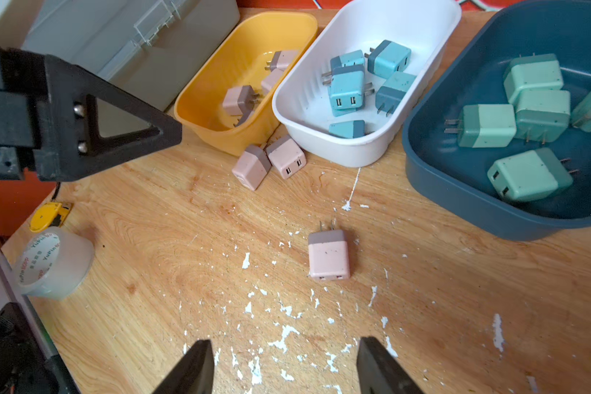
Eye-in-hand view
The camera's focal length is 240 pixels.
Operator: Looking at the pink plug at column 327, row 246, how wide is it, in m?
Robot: ~0.040 m
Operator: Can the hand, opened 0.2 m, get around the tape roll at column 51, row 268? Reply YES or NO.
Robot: YES
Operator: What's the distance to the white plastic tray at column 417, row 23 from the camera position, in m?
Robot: ~0.359 m
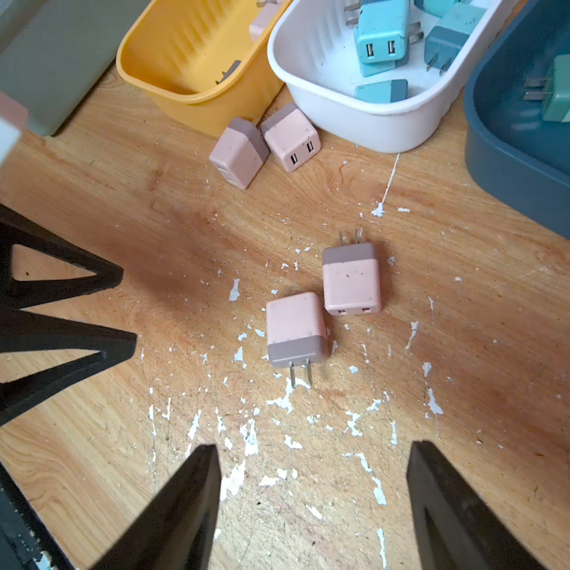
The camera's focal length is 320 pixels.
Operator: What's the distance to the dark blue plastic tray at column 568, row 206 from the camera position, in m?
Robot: ~0.191 m
